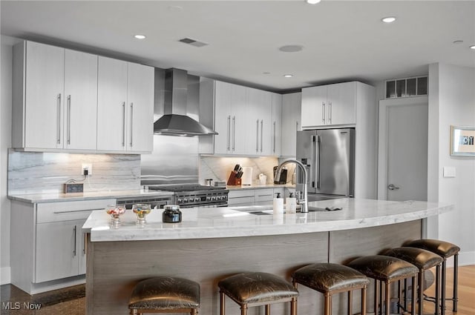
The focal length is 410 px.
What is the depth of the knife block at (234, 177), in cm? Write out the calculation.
Edges: (232, 170), (232, 186)
True size ≈ 25.3 cm
Size in pixels = 186 - 170 = 16 px
Depth = focal length * true size / size in pixels = 410 * 25.3 / 16 = 648.3 cm
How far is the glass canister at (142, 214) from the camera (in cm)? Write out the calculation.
Edges: (141, 203), (141, 223)
True size ≈ 12.6 cm
Size in pixels = 223 - 203 = 20 px
Depth = focal length * true size / size in pixels = 410 * 12.6 / 20 = 258.3 cm
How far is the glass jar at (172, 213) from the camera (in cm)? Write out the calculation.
Edges: (162, 214), (182, 214)
True size ≈ 12.7 cm
Size in pixels = 182 - 162 = 20 px
Depth = focal length * true size / size in pixels = 410 * 12.7 / 20 = 260.4 cm
